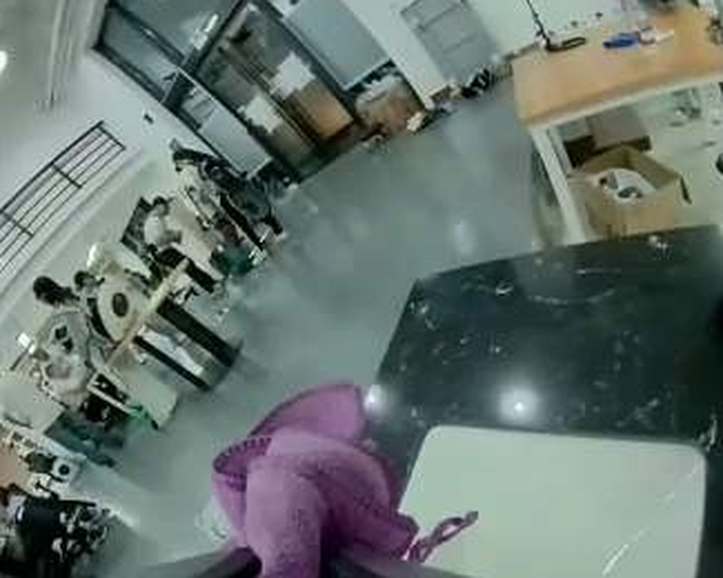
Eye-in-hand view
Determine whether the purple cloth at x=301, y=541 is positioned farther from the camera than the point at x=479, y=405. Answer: Nope
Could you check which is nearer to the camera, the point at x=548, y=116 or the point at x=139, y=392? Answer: The point at x=548, y=116
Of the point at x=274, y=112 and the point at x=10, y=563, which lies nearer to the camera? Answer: The point at x=10, y=563
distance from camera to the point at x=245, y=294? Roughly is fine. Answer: 3.4 meters
